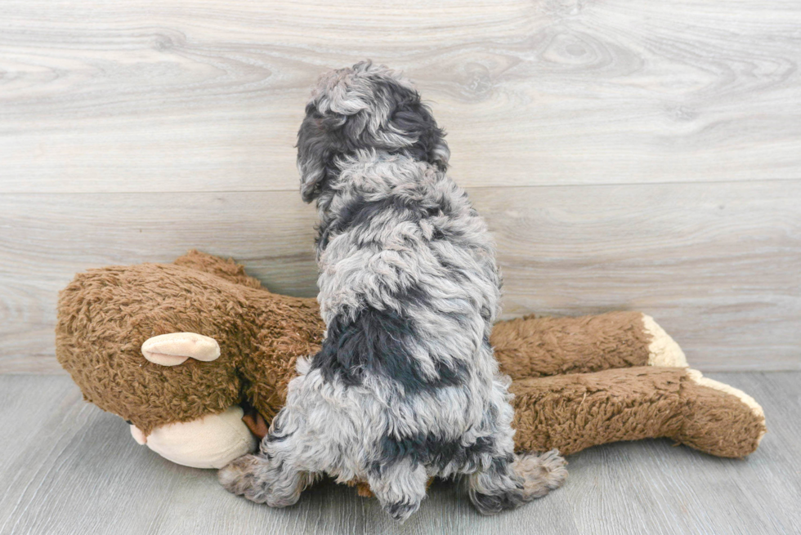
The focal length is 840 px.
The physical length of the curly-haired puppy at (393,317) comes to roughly 33 centimeters.
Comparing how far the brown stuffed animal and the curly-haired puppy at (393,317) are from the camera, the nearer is the curly-haired puppy.
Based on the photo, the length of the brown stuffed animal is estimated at 58 centimeters.
